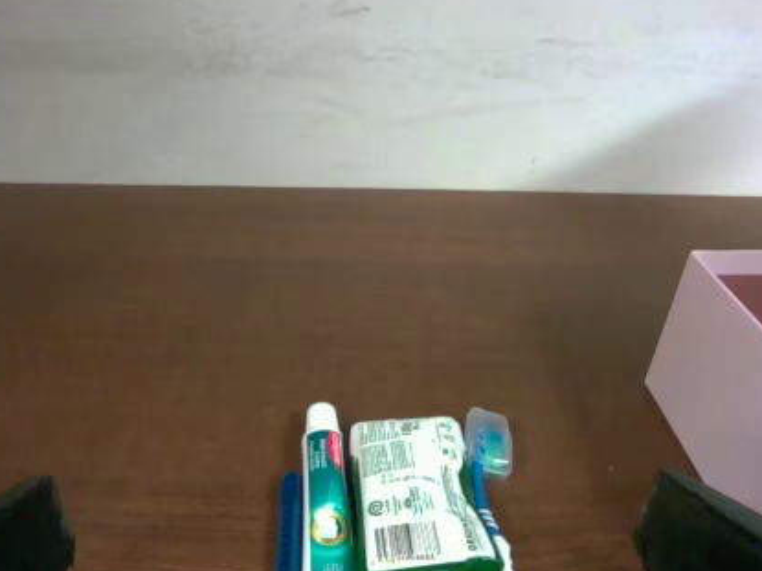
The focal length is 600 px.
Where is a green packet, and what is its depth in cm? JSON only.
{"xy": [428, 559], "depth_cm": 23.4}
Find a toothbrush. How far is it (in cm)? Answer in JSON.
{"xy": [487, 426], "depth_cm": 32.0}
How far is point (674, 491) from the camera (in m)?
0.086
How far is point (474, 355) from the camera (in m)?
0.394
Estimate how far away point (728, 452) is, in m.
0.285
